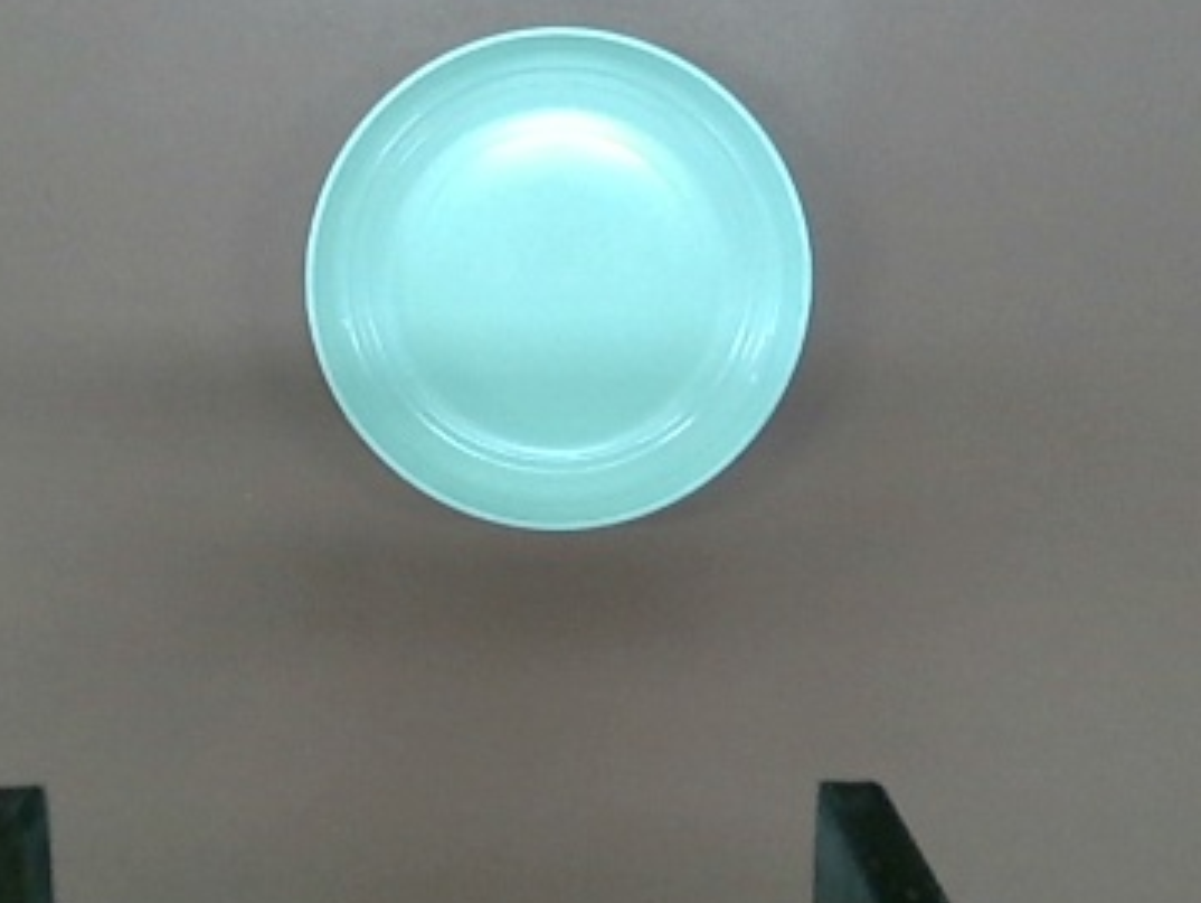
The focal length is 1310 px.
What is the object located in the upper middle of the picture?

It is a light turquoise plate.

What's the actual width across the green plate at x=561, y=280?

Looks like 19.8 cm.

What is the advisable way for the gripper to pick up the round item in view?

Grip it gently by the rim.

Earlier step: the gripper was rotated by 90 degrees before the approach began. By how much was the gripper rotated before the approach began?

90 degrees

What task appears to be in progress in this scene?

A gripper appears to be positioned to approach or pick up a plate.

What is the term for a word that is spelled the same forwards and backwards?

Such a word is called a palindrome.

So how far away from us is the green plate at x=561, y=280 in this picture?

The camera is 52.9 cm from the green plate at x=561, y=280.

